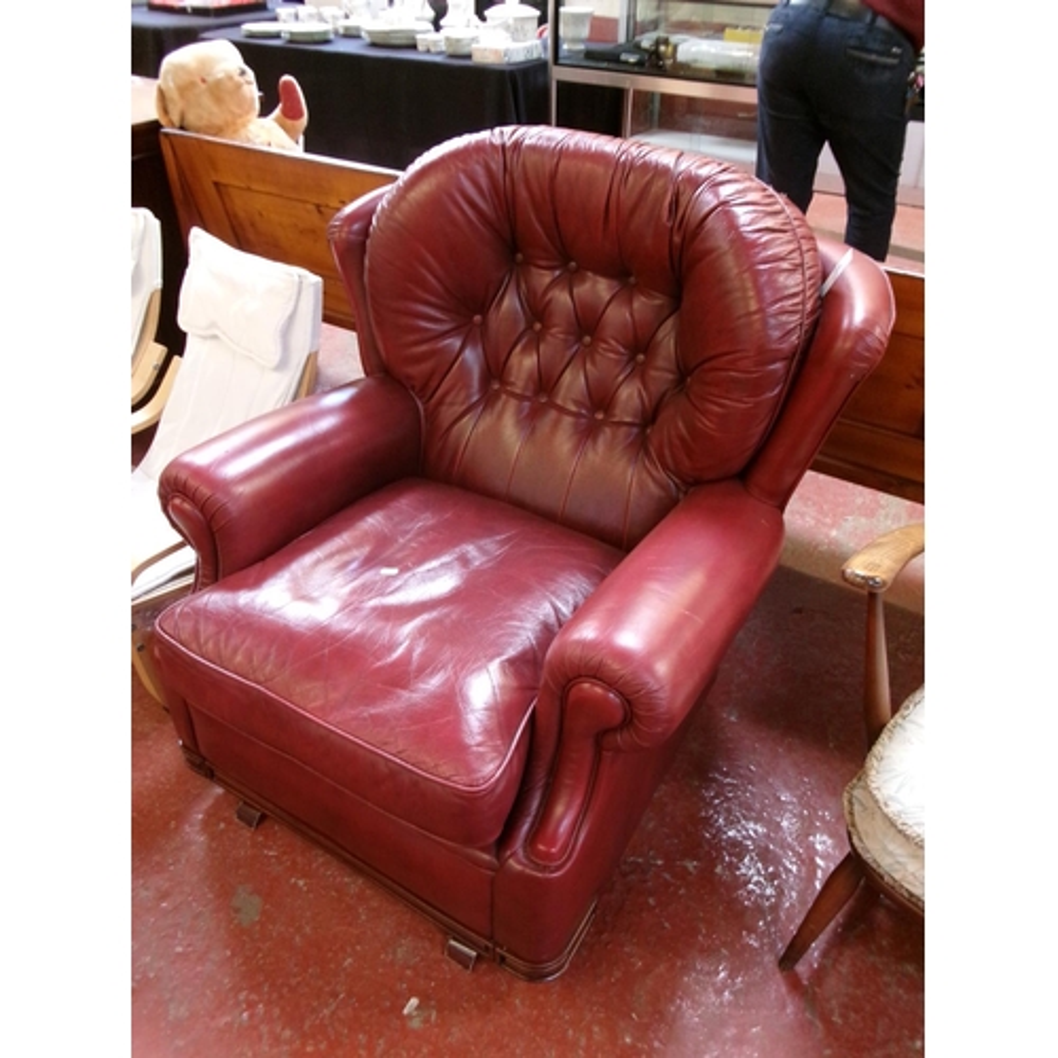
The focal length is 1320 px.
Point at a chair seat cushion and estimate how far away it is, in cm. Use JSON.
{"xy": [396, 648], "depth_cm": 160.4}
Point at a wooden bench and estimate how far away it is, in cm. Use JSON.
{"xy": [320, 187], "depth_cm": 240.1}
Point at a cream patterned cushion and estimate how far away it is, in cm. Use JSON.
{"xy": [894, 803], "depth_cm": 147.6}
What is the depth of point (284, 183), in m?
2.454
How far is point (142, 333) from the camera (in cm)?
231.6
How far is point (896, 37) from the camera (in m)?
2.101
